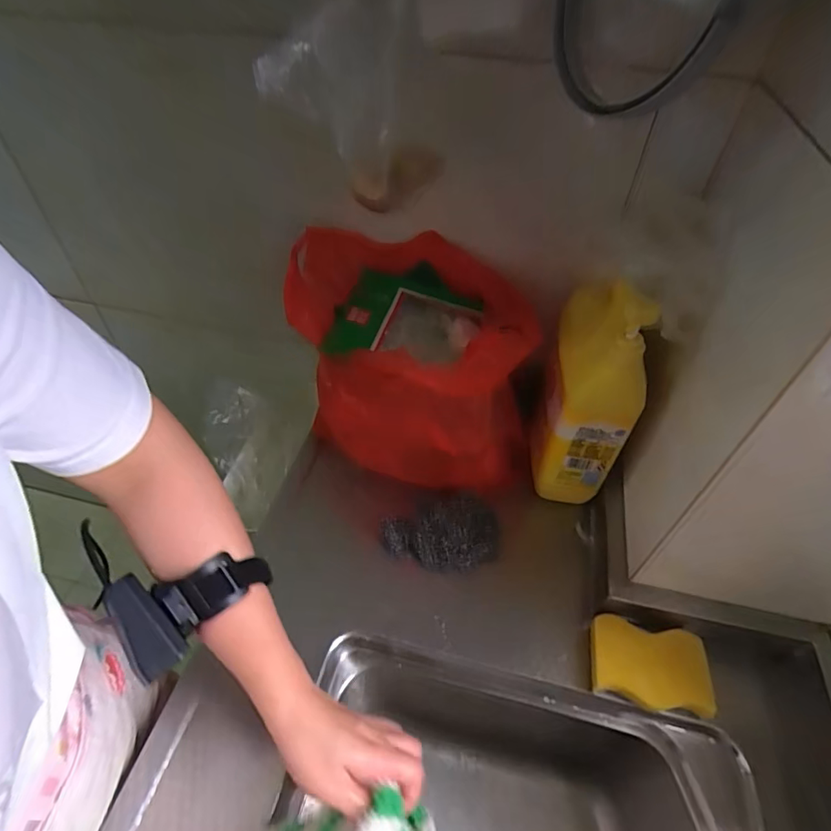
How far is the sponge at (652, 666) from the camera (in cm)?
47.9
